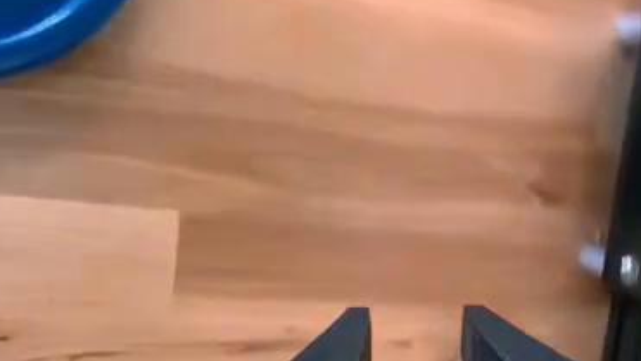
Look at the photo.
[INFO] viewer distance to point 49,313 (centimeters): 20.8
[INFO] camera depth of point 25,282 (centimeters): 20.6
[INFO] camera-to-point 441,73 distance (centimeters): 23.5
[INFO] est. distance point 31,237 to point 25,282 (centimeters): 1.7
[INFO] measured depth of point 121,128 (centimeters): 21.0
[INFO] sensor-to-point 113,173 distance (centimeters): 21.0
